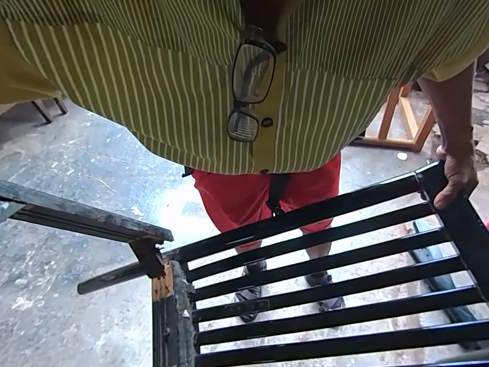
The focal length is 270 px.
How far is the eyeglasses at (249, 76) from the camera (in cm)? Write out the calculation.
Endpoints: (262, 29), (237, 140)
Physical span: about 10.6 cm
Apparent span = sqrt((262 - 237)^2 + (140 - 29)^2) = 114 px
Distance from the camera = focal length * physical span / apparent span = 270 * 10.6 / 114 = 25.1 cm
